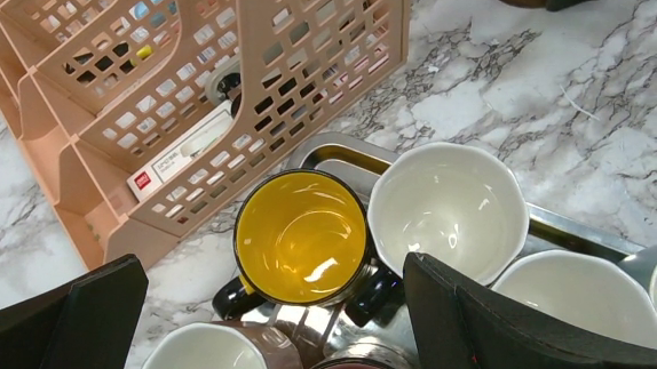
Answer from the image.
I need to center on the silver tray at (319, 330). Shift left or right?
right
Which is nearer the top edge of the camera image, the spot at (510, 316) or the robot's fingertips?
the robot's fingertips
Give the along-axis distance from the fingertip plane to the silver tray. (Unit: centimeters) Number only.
7.0
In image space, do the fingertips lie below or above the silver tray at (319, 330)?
above
